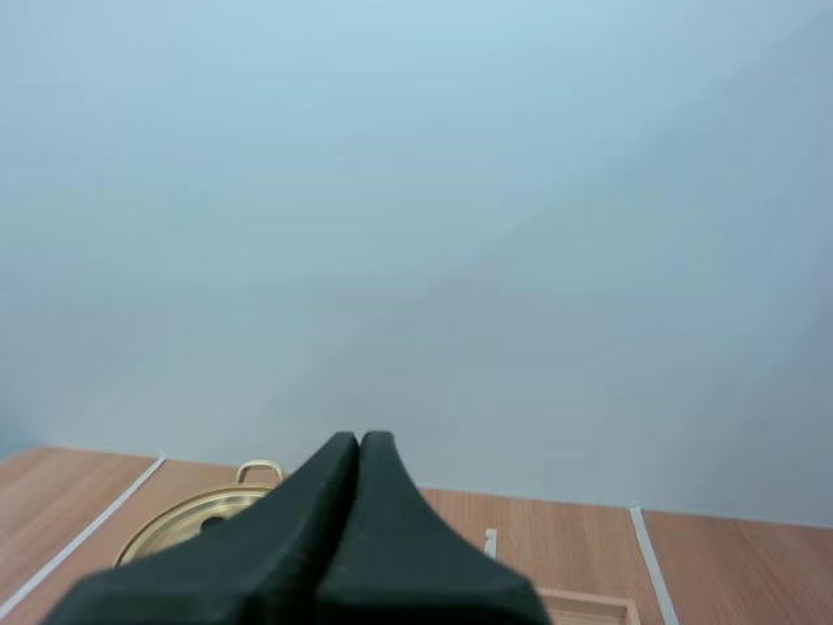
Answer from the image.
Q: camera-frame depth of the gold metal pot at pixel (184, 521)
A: The gold metal pot at pixel (184, 521) sits about 48.0 cm away.
